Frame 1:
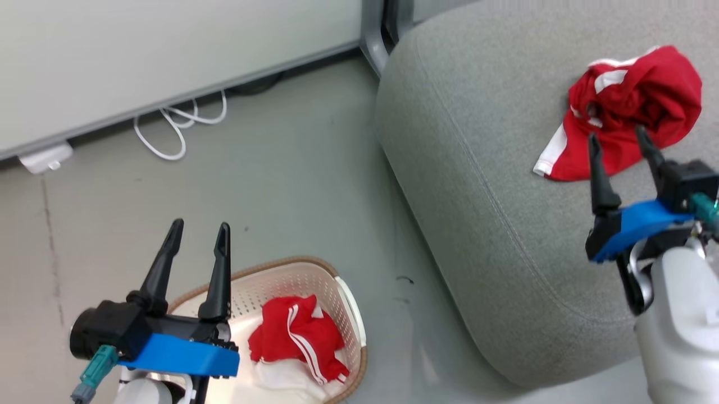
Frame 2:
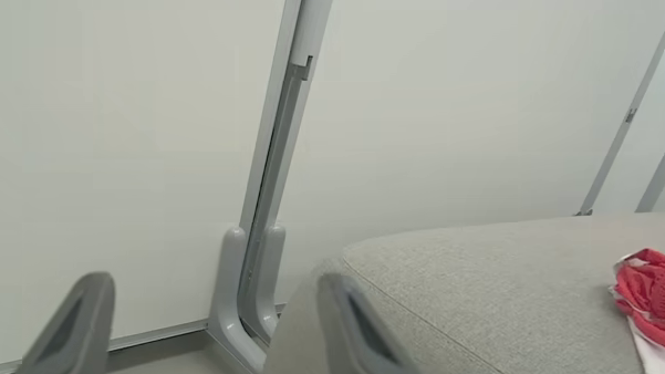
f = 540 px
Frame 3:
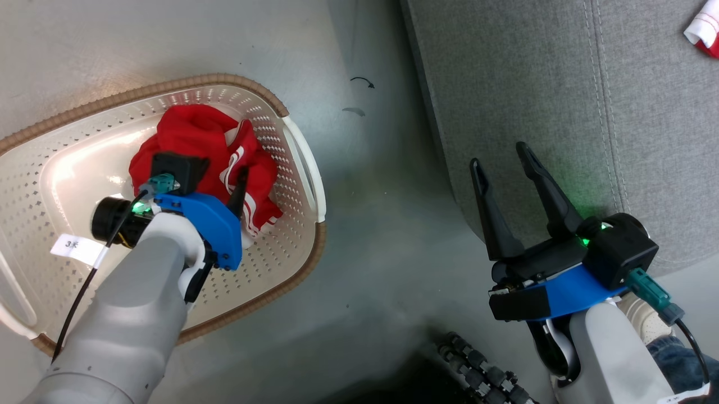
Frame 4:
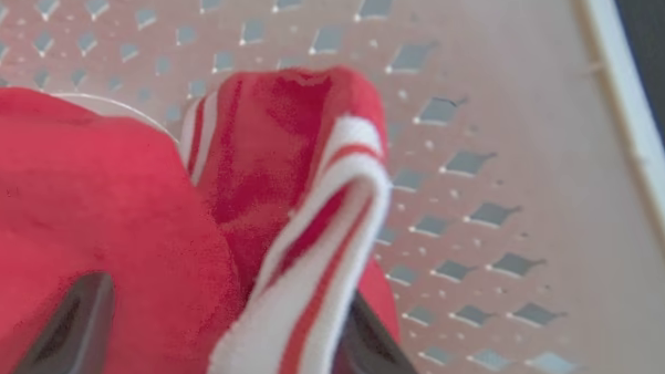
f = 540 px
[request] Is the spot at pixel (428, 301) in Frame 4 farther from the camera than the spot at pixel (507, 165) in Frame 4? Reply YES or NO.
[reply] YES
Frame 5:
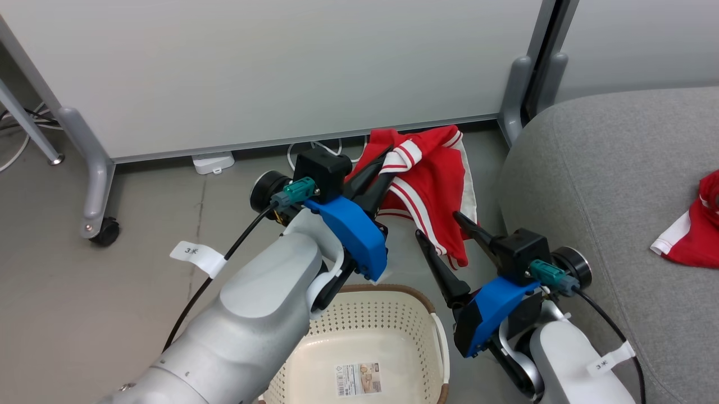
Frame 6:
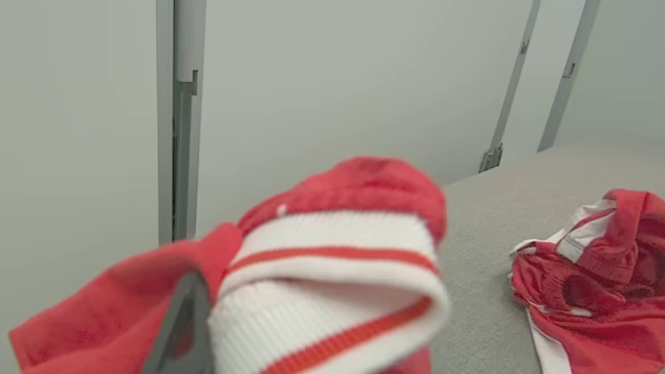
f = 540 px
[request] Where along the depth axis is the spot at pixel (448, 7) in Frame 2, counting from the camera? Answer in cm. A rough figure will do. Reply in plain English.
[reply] The camera is 92 centimeters from the spot at pixel (448, 7) in Frame 2.
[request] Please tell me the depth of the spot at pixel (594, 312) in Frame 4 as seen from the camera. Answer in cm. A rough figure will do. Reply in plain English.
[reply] 12 centimeters from the camera.
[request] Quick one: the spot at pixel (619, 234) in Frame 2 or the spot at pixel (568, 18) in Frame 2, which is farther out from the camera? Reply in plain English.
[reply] The spot at pixel (568, 18) in Frame 2 is the more distant one.
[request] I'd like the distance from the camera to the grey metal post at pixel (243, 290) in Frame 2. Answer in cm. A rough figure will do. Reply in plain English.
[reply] The grey metal post at pixel (243, 290) in Frame 2 sits about 87 centimeters away.
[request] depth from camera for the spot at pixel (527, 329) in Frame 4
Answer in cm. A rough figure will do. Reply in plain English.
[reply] The spot at pixel (527, 329) in Frame 4 sits about 13 centimeters away.
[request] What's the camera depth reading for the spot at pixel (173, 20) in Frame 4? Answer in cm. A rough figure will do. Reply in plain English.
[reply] Maybe 13 centimeters.
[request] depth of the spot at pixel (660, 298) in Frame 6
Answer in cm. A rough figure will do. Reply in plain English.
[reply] I'd estimate 49 centimeters.
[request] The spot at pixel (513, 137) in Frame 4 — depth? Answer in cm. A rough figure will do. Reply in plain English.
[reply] 11 centimeters, roughly.
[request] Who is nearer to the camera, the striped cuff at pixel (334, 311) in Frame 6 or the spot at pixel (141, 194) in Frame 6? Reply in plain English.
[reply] That would be the striped cuff at pixel (334, 311) in Frame 6.
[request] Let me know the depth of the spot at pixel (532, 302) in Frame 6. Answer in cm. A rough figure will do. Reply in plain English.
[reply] That's 51 centimeters.
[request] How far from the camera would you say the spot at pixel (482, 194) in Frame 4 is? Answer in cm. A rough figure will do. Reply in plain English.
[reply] About 12 centimeters from the camera.
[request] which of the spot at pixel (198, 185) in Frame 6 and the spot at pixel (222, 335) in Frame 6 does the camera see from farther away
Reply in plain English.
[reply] The spot at pixel (198, 185) in Frame 6 is further.
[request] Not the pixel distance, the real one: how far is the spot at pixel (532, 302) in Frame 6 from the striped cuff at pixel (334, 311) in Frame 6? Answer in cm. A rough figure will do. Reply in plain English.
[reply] Somewhere around 47 centimeters.
